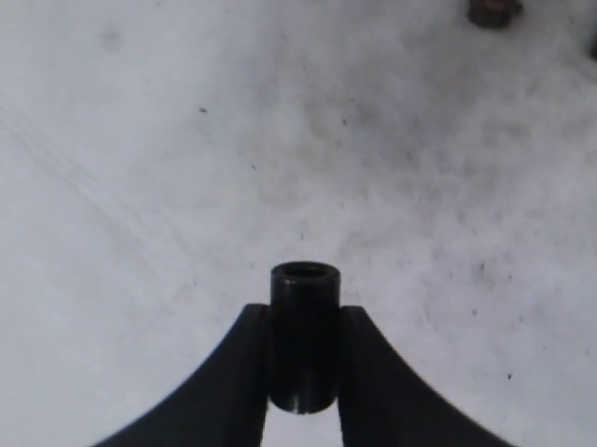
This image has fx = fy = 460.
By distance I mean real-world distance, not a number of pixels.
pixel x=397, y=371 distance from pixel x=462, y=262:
12.8cm
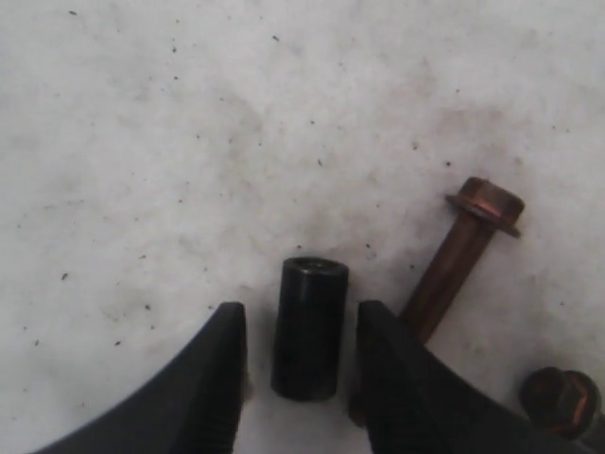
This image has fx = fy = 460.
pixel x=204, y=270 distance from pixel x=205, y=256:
0.4cm
